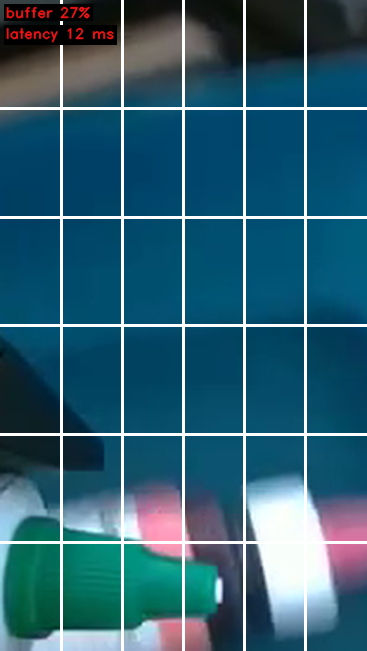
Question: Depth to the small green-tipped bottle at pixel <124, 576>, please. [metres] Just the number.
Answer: 0.086

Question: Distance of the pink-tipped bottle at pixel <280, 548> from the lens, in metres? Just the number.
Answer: 0.165

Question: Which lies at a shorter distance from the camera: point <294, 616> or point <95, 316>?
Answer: point <294, 616>

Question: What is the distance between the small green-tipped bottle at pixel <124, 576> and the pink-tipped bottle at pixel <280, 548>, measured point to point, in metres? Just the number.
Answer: 0.086

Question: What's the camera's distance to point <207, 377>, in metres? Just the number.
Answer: 0.212

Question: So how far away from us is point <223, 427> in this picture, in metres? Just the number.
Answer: 0.204

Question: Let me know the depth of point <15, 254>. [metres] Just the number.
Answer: 0.195

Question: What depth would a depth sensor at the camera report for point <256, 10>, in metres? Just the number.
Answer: 0.225

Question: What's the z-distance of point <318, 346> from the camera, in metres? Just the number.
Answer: 0.213

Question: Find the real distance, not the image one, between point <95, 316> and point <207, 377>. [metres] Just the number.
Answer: 0.035

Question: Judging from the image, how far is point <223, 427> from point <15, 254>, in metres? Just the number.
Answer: 0.068

